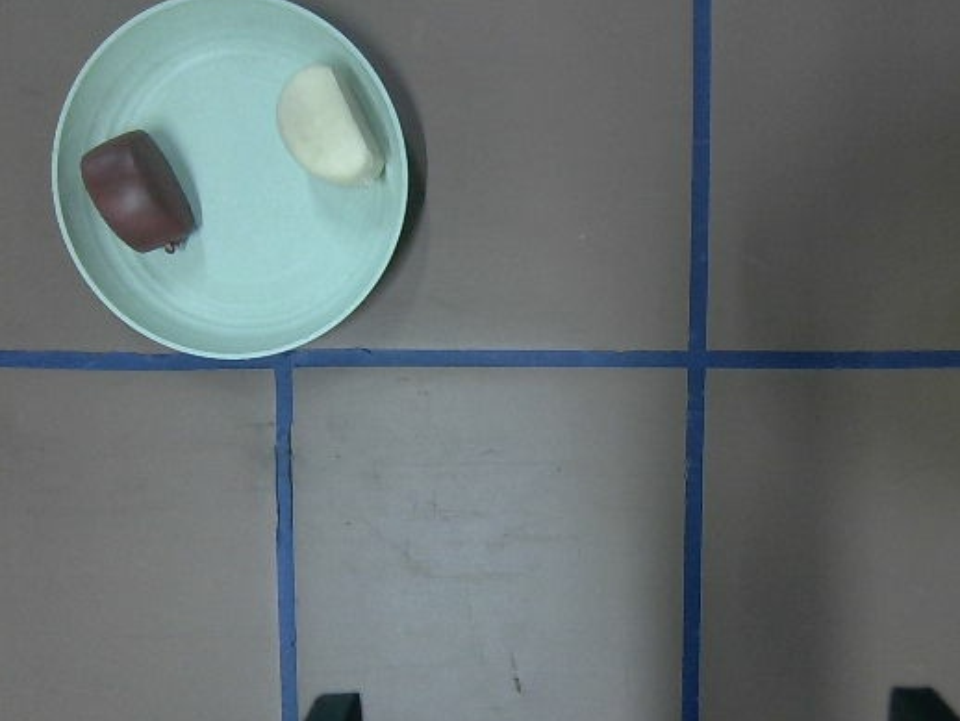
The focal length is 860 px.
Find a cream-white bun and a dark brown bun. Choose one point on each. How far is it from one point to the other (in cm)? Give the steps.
Cream-white bun: pixel (332, 123), depth ≈ 44.9 cm
Dark brown bun: pixel (136, 189), depth ≈ 45.6 cm
Offset in the image plane ≈ 11.2 cm
Depth offset = 45.6 - 44.9 = 0.7 cm
Total distance = sqrt(offset in the image plane^2 + depth offset^2) = sqrt(11.2^2 + 0.7^2) = 11.2 cm
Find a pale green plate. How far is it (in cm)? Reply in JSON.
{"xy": [254, 269], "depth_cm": 49.6}
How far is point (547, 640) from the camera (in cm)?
50.8
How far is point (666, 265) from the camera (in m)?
0.488
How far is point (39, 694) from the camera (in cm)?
52.4
